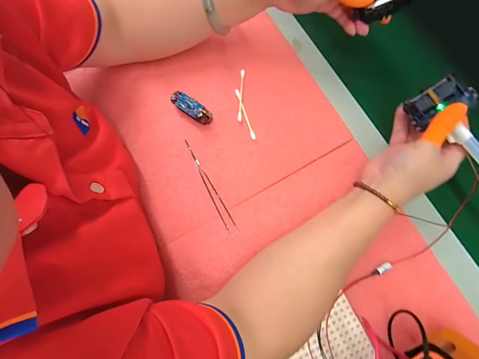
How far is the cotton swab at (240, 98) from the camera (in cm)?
36.6
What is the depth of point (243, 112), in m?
0.360
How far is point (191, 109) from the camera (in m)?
0.349
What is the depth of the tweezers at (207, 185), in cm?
34.7
